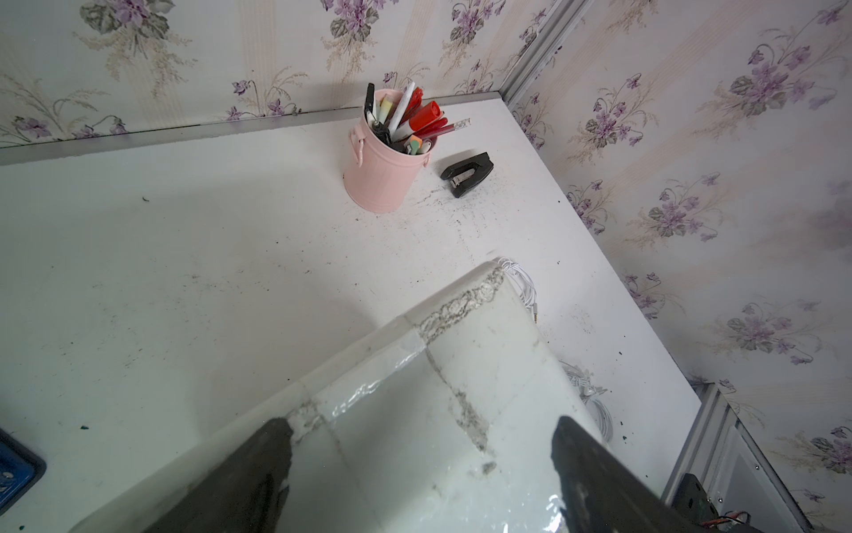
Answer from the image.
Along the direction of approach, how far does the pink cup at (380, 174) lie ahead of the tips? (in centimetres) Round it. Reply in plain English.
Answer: The forward offset of the pink cup at (380, 174) from the gripper's fingertips along the approach axis is 30 cm.
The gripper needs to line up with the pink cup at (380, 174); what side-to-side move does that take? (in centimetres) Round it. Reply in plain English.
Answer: The left/right gap between the gripper fingers and the pink cup at (380, 174) measures 5 cm to the left.
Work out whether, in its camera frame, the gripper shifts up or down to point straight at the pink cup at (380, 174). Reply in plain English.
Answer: Seen from the hand camera, aiming at the pink cup at (380, 174) calls for a shift up.
